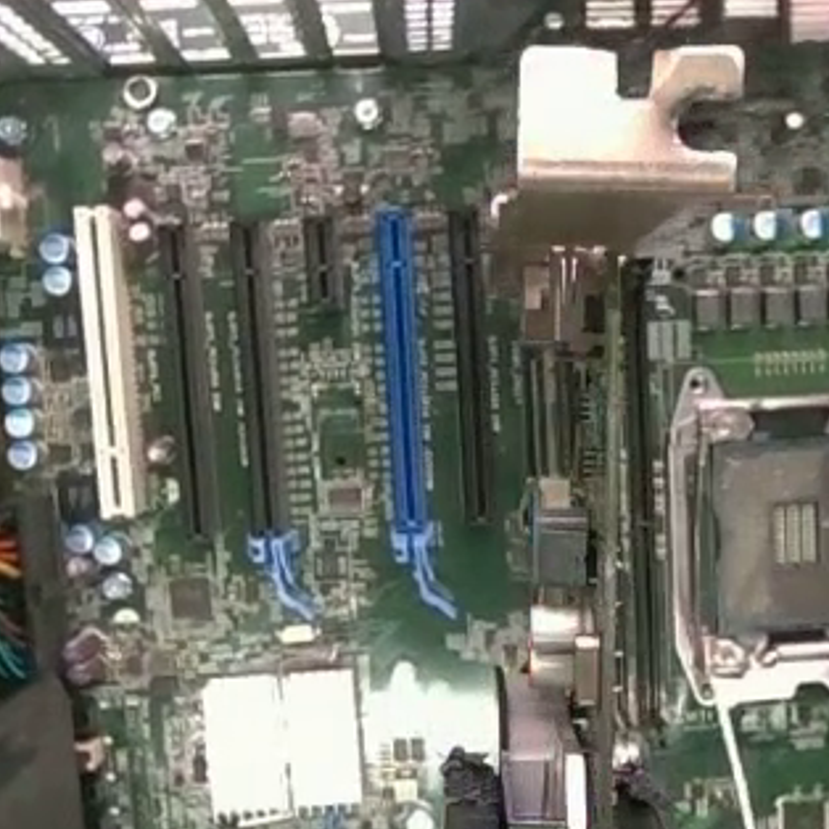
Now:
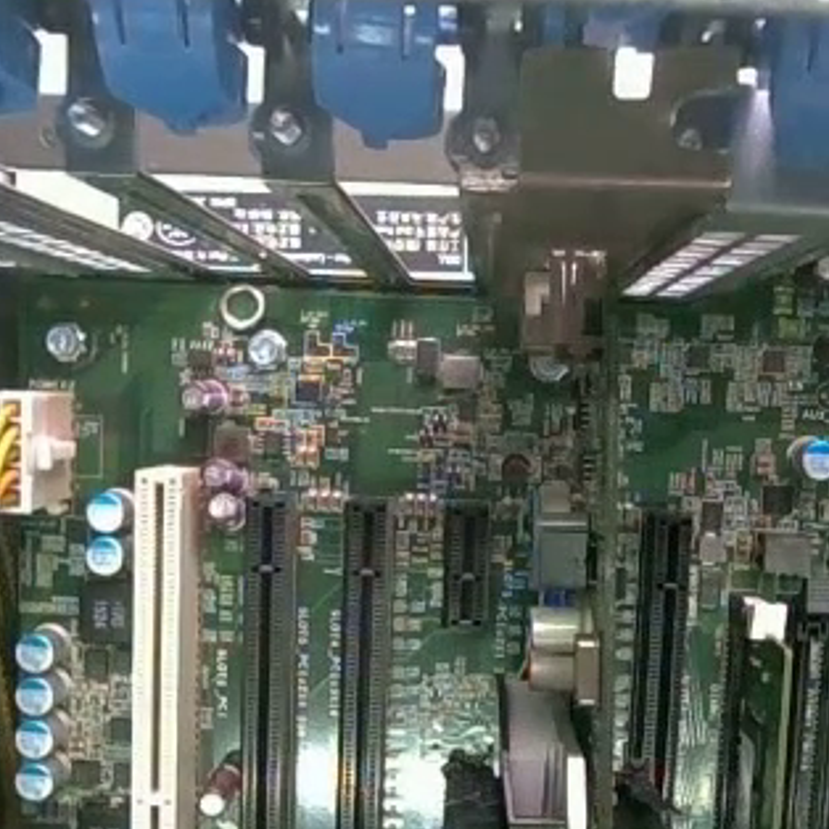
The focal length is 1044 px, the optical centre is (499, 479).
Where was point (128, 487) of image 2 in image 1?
[69, 228]
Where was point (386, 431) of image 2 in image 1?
[255, 176]
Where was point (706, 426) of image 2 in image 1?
[485, 151]
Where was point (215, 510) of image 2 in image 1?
[134, 236]
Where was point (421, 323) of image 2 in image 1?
[272, 94]
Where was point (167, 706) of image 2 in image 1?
[115, 383]
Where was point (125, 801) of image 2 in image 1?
[91, 470]
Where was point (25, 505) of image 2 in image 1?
out of view
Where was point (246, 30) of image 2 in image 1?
out of view
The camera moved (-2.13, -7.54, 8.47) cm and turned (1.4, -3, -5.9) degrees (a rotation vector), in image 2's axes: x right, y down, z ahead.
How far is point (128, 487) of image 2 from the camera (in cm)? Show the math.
In image 1: (69, 228)
Lens distortion: small
Without the rotation = (69, 228) rotated by (-1.4, 3, 5.9) degrees = (160, 220)
Shift in y = 220 − 487 = -267 px
Pixels from centre = 220 − 479 = -259 px
Depth = (focal length × move down − pixels from centre × move ahead) / shift = (1044 × (-7.54) − (-259) × 8.47) / (-267) = (-7871.76 − (-2193.73)) / (-267) = -5678.03 / (-267) = 21.3 cm
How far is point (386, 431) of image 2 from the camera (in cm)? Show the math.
In image 1: (255, 176)
Lens distortion: small
Without the rotation = (255, 176) rotated by (-1.4, 3, 5.9) degrees = (344, 186)
Shift in y = 186 − 431 = -245 px
Pixels from centre = 186 − 479 = -293 px
Depth = (focal length × move down − pixels from centre × move ahead) / shift = (1044 × (-7.54) − (-293) × 8.47) / (-245) = (-7871.76 − (-2481.71)) / (-245) = -5390.05 / (-245) = 22.0 cm
